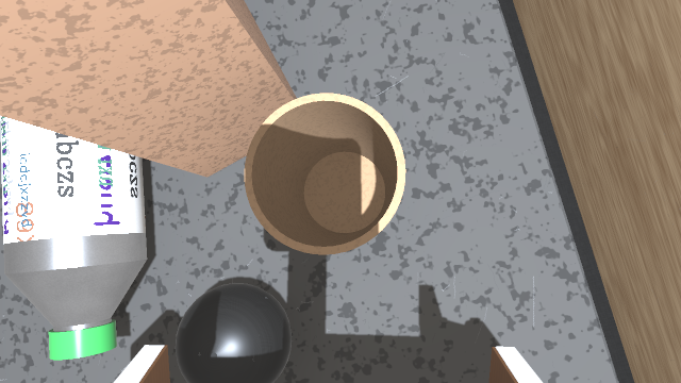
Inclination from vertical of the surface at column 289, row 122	0°
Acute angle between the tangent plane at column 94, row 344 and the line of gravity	38°
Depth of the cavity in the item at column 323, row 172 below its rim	8.6 centimetres
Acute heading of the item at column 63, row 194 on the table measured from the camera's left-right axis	85°
